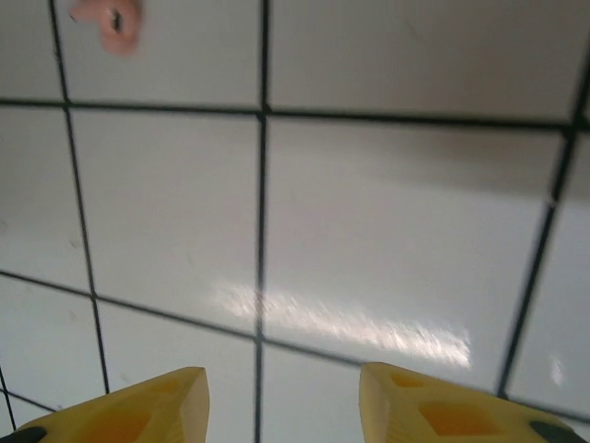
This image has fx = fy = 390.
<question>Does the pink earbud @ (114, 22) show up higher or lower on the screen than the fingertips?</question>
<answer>higher</answer>
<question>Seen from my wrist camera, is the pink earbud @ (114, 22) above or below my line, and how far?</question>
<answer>81 millimeters up</answer>
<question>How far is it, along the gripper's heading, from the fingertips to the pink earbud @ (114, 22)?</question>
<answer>98 millimeters</answer>
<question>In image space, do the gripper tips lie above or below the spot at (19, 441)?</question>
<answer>above</answer>
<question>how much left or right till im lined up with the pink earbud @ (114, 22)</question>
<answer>62 millimeters left</answer>
